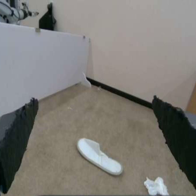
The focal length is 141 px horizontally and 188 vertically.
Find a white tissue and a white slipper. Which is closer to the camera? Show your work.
White tissue: pixel (156, 186), depth ~ 66.0 cm
White slipper: pixel (99, 156), depth ~ 73.2 cm
Compare the depths: 66.0 < 73.2
Answer: white tissue
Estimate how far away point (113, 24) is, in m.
1.53
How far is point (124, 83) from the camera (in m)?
1.58
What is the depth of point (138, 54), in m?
1.48
